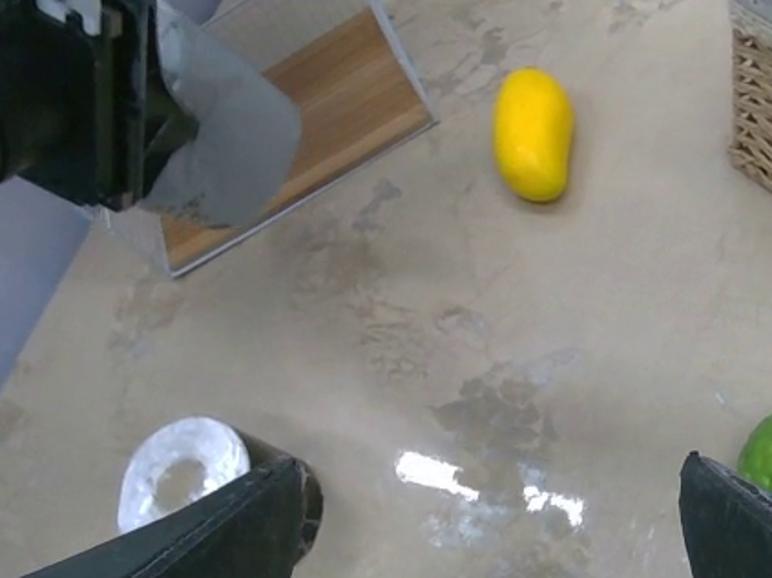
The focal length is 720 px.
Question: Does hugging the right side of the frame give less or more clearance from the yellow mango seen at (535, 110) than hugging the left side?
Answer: Less.

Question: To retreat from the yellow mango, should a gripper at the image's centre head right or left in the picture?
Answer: Left.

